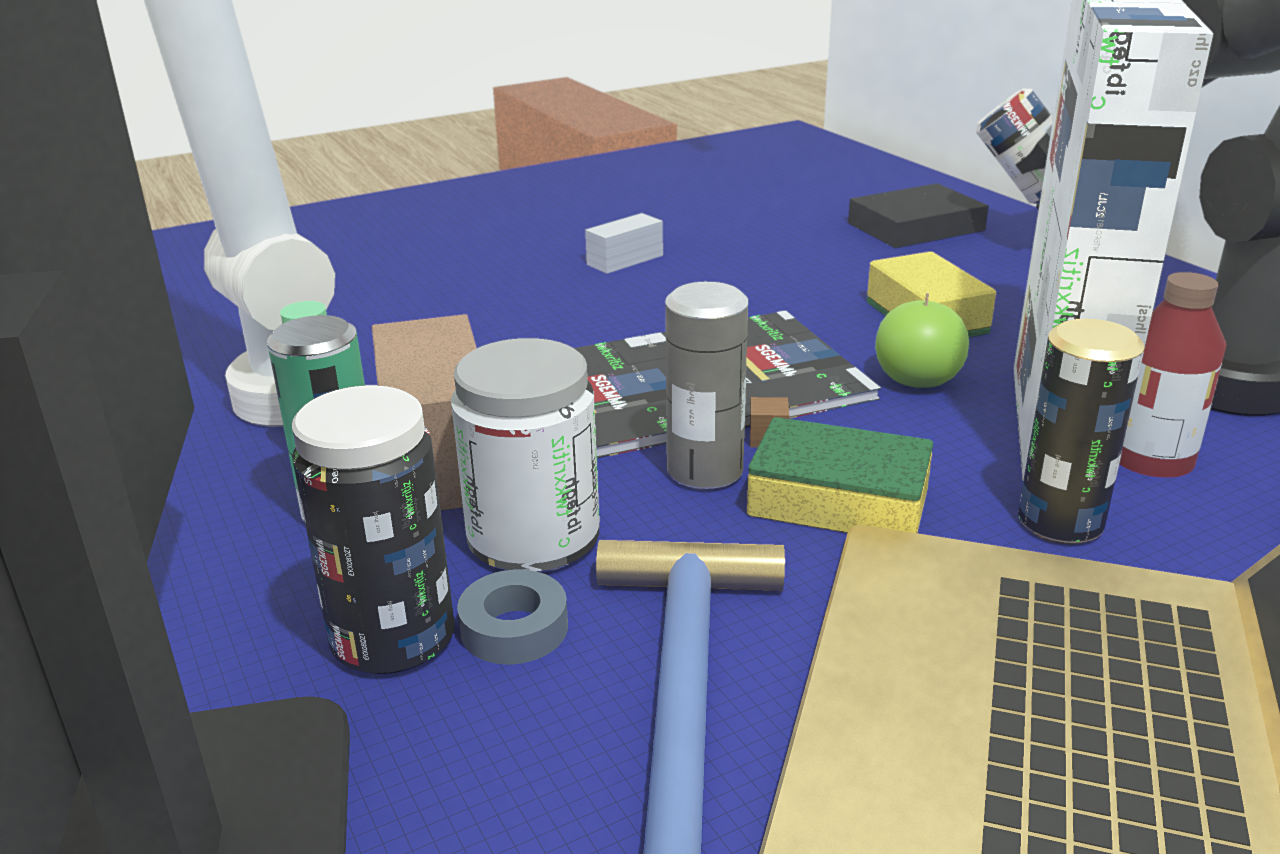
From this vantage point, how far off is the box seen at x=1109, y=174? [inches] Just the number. 25.7
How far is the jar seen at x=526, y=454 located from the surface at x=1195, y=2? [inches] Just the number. 26.1
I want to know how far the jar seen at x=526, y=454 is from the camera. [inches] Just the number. 25.5
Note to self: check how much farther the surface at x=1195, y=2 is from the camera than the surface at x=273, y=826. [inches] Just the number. 15.0
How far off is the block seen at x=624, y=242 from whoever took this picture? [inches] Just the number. 44.2
